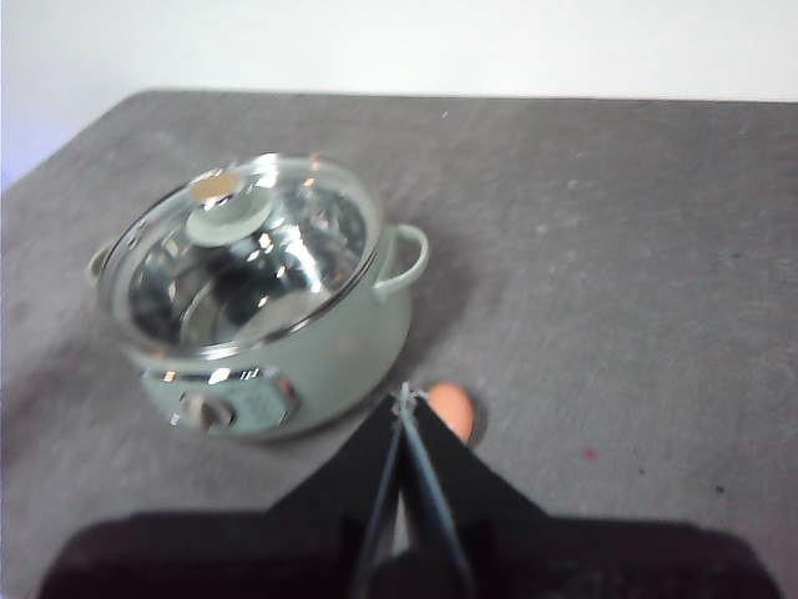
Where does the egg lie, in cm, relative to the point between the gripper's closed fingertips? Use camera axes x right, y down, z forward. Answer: (3.5, 6.1, 30.5)
